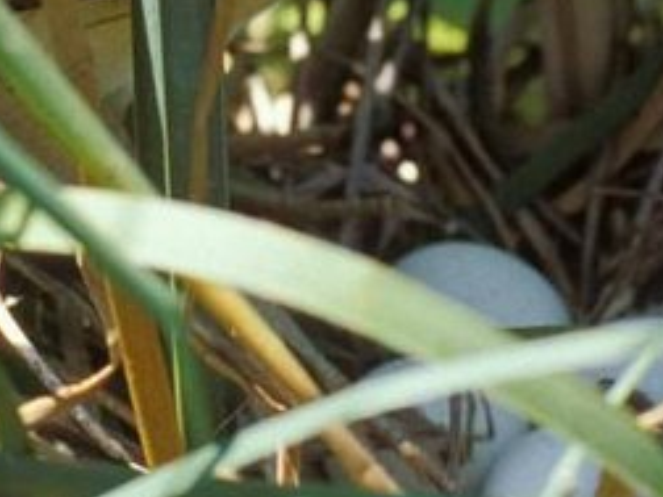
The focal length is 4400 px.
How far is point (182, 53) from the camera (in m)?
0.53
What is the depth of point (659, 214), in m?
0.72
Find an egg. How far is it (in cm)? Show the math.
Position in the image: (488, 282)
Opposite edges: (411, 253), (564, 314)
Apparent size = √((564 - 411)² + (314 - 253)²) = 165 px
Real size ≈ 2.5 cm
Distance from the camera = focal length × real size / apparent size = 4400 × 2.5 / 165 = 66.7 cm
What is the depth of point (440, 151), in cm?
74.5
